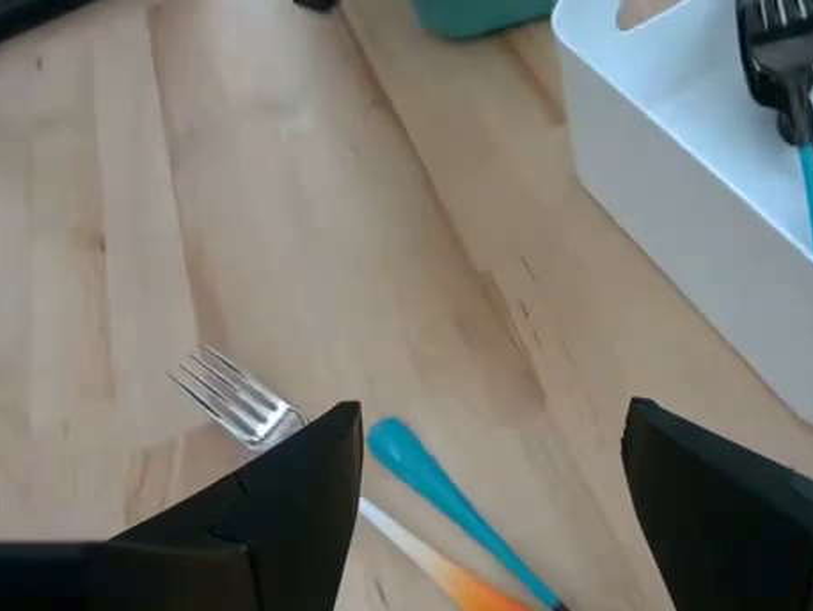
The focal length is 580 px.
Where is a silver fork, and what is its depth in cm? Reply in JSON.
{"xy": [261, 418], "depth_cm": 25.3}
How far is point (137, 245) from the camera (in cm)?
32.2
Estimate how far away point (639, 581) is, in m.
0.20
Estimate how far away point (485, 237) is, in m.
0.28
